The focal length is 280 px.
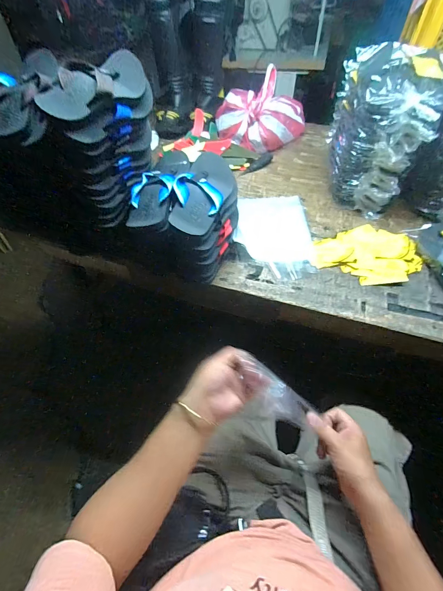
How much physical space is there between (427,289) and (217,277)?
1.376 ft

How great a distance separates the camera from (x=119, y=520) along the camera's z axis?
34.0 cm

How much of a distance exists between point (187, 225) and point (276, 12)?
75.72 inches

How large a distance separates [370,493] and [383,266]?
41.8 cm

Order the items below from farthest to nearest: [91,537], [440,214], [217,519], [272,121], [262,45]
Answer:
[262,45]
[272,121]
[440,214]
[217,519]
[91,537]

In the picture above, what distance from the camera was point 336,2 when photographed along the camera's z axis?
1.54 m

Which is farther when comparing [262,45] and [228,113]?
[262,45]

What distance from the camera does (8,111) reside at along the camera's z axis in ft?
1.50

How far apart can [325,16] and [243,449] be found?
2.17m

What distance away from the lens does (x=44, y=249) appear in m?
0.54

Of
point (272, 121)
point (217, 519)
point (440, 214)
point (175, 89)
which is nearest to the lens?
point (217, 519)

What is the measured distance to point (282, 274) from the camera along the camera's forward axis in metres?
0.59

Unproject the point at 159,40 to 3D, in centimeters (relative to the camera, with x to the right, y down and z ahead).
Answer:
(-20.1, -83.2, 91.6)

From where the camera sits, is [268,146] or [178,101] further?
[178,101]

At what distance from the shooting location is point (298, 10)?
63.53 inches

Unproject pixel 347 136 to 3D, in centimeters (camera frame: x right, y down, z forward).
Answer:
(30.1, -38.1, 67.2)

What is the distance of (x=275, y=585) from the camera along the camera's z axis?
0.30 m

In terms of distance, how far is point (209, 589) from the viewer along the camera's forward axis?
0.842 feet

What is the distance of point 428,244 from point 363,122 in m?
0.30

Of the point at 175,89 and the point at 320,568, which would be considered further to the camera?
the point at 175,89

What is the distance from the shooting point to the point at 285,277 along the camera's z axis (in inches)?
23.15

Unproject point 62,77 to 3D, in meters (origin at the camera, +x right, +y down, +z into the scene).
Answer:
(-0.251, -0.344, 0.442)
